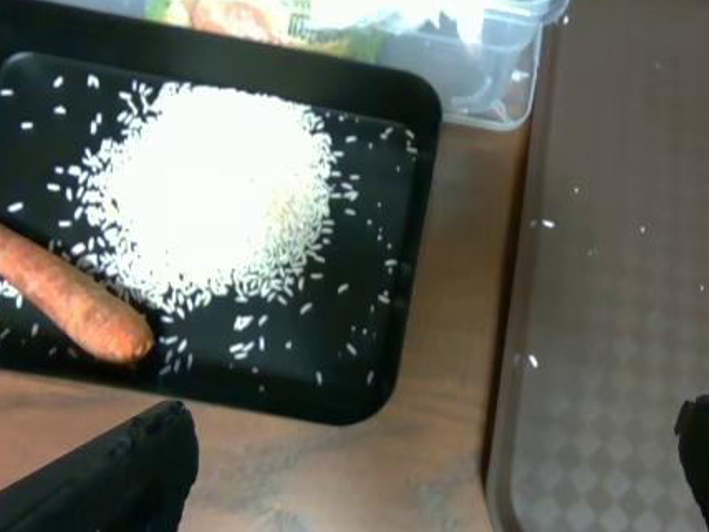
Question: Give me the fingertip distance to the black tray at (x=373, y=135). Measure in inches. Roughly is fine.
Answer: 10

Question: Is the carrot stick at (x=50, y=289) still farther away than 2 inches along the line the tool tip is pointing? (Y/N)
Answer: Y

Question: How much do the fingers need to go left or right to get in line with the carrot stick at (x=50, y=289), in inches? Roughly is fine. Positive means right.
Answer: -7

